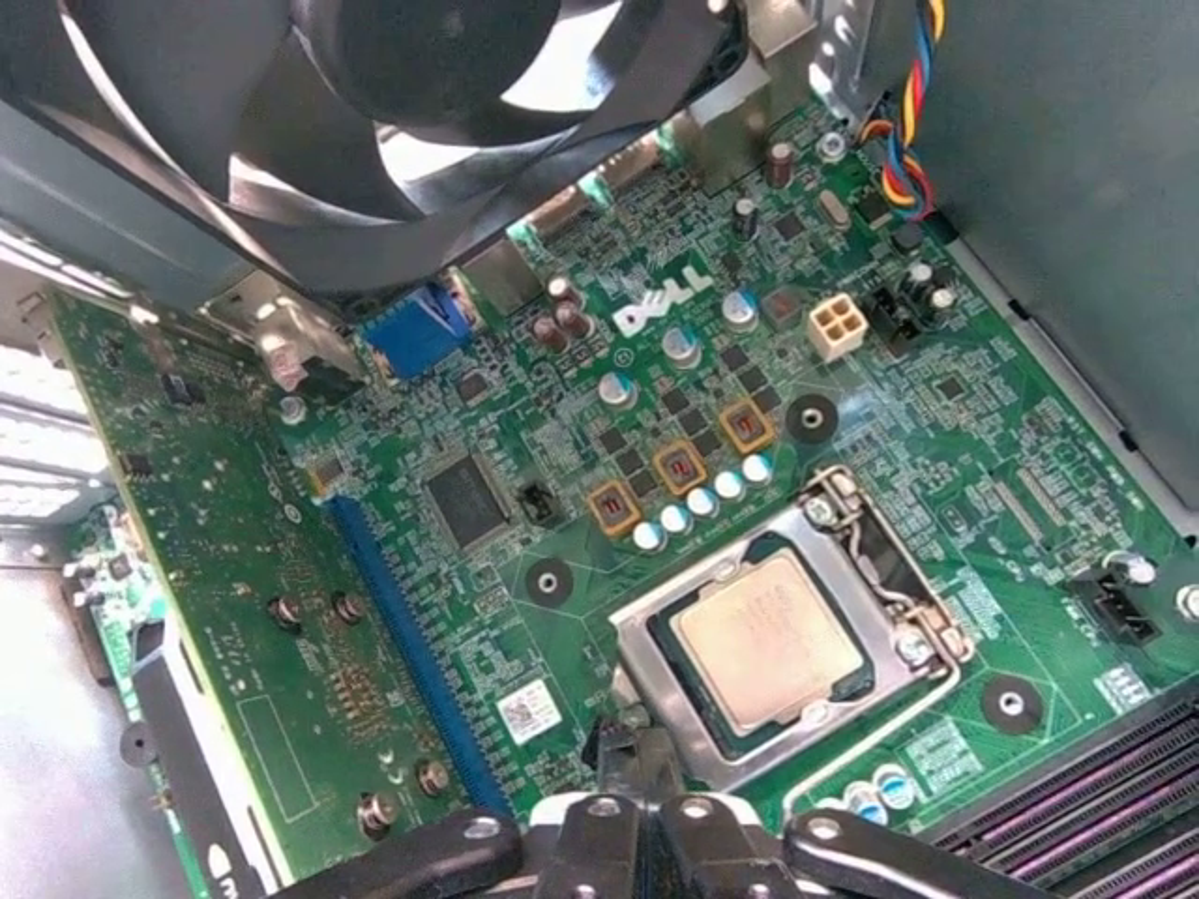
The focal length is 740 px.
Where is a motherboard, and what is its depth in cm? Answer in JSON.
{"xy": [755, 495], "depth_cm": 17.9}
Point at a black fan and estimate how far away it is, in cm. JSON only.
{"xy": [285, 88], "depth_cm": 10.7}
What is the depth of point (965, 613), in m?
0.17
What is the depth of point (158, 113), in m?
0.10
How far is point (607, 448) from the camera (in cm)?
19.0
